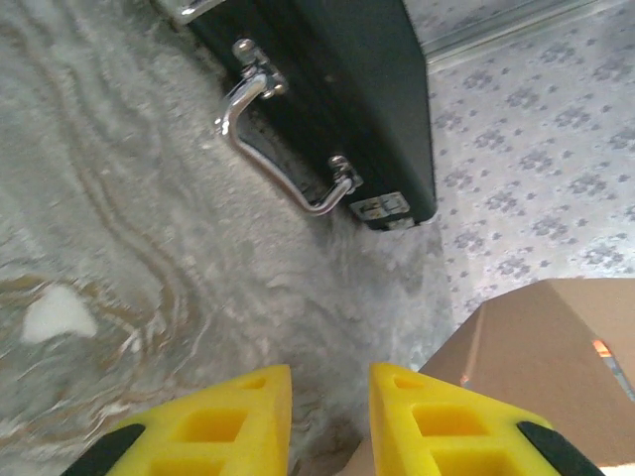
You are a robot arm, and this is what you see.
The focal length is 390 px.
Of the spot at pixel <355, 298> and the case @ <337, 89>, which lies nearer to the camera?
the case @ <337, 89>
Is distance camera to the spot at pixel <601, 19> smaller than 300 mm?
no
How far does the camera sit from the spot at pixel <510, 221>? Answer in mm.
667 mm
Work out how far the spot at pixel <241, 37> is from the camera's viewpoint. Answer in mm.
183 mm
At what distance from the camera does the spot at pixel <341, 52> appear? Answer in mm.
197 mm
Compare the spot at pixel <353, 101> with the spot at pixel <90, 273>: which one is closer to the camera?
the spot at pixel <90, 273>
